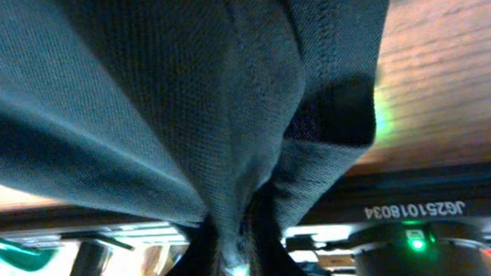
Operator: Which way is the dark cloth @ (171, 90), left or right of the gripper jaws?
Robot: Left
